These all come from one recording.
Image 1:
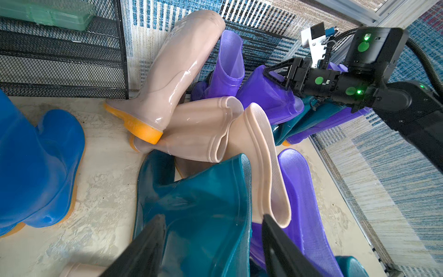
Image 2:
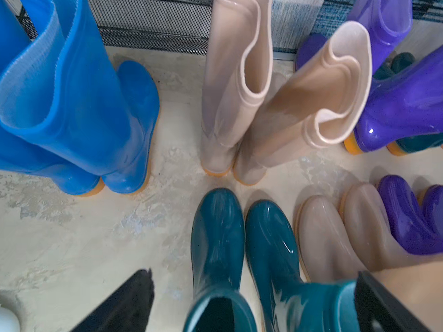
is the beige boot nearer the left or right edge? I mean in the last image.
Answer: right
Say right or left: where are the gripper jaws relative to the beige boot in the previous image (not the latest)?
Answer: right
